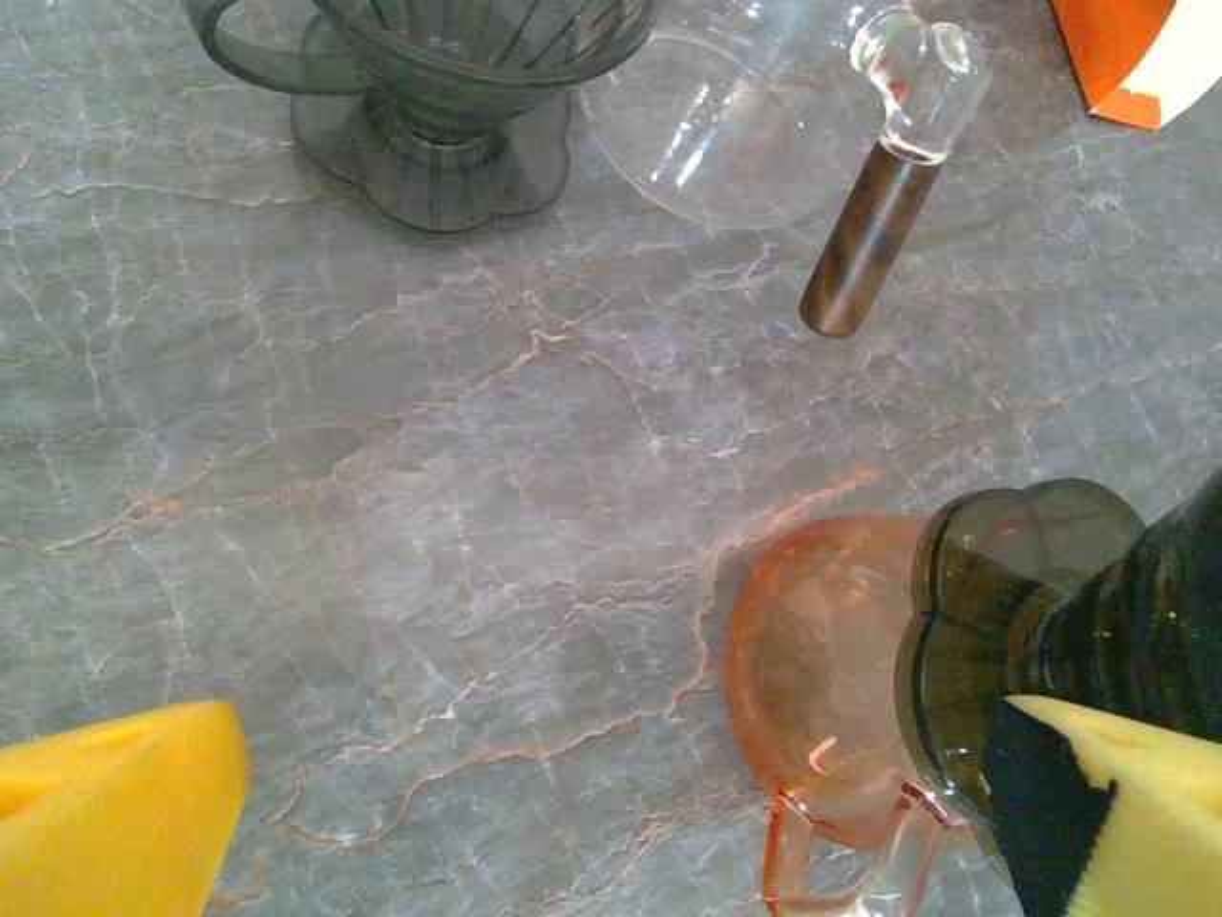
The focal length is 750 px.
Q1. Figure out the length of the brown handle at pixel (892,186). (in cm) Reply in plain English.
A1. Around 6 centimetres, longest side.

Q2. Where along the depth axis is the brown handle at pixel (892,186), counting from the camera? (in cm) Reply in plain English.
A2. About 22 centimetres.

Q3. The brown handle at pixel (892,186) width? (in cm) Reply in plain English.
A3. I'd say 2 centimetres.

